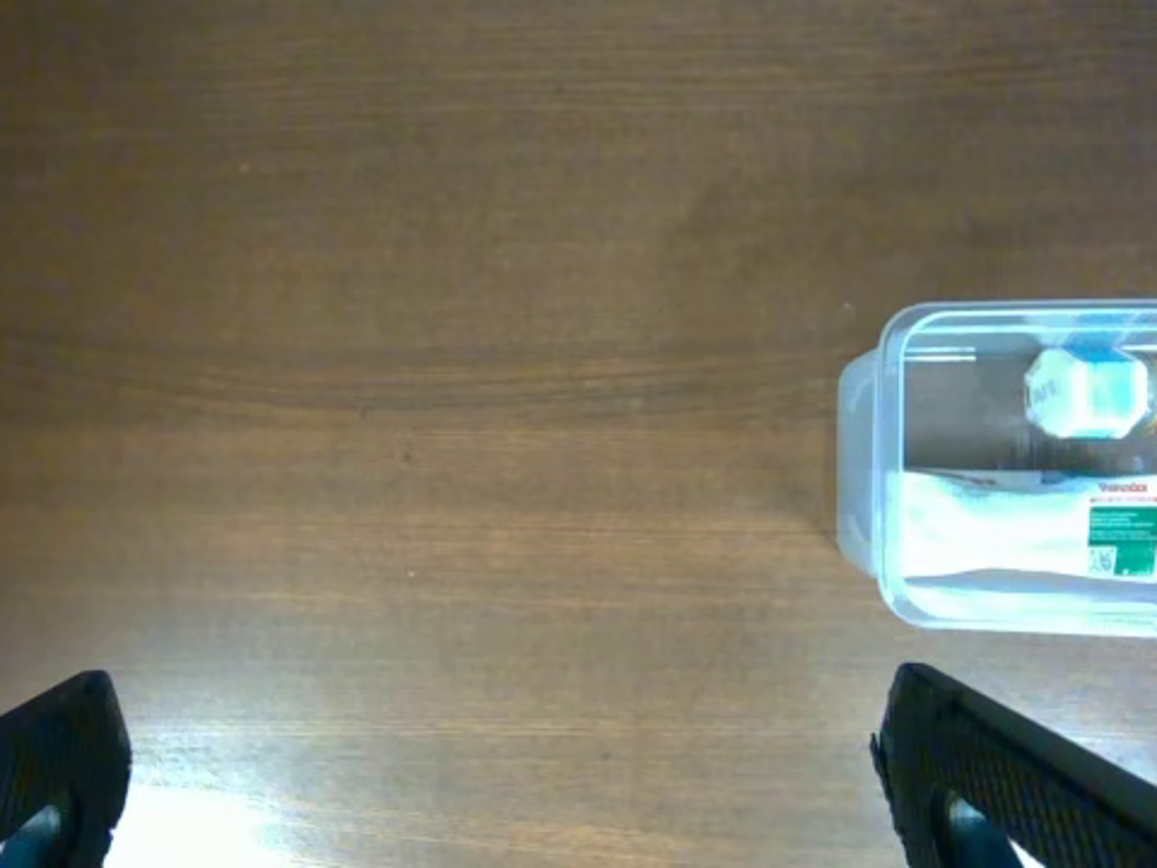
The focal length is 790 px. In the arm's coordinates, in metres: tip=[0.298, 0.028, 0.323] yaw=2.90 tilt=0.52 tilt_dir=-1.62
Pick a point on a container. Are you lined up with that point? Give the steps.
Container: pixel (934, 408)
Going straight down, the gripper lands at: (576, 530)
Gap right in the image: about 0.188 m
Gap up in the image: about 0.068 m
Image right, in the arm's axes = (cos(yaw), sin(yaw)) = (cos(2.90), sin(2.90)) = (-0.971, 0.239)
Image up, in the arm's axes = (-sin(yaw), cos(yaw)) = (-0.239, -0.971)
Move = gap right * image right + gap up * image up = 0.188 * (-0.971, 0.239) + 0.068 * (-0.239, -0.971) = (-0.199, -0.021) m
New position = tip + move = (0.298, 0.028) + (-0.199, -0.021) = (0.099, 0.007) m
Distance to move = sqrt((-0.199)^2 + (-0.021)^2) = 0.200 m
Lined up (within 0.02 m)? 0.200 >= 0.02, so no
